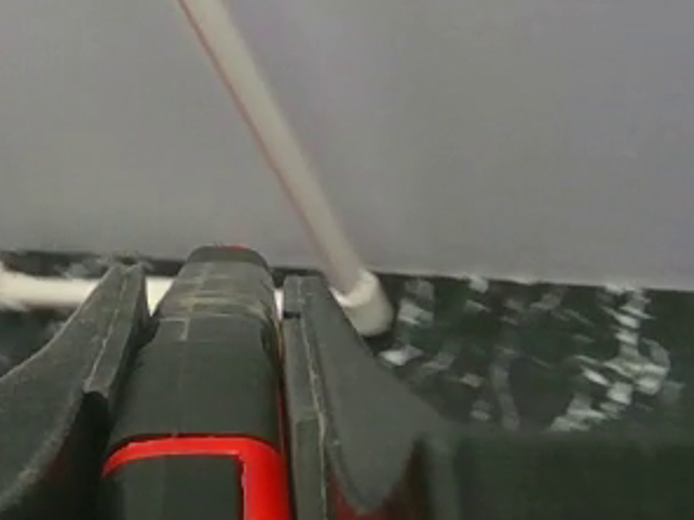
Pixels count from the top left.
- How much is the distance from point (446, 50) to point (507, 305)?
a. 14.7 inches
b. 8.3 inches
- b
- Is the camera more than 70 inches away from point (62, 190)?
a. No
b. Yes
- a
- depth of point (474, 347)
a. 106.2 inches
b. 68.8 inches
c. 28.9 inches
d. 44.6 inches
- c
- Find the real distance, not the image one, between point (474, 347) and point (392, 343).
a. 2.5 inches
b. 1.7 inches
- a
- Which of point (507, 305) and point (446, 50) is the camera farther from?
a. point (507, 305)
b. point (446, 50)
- a
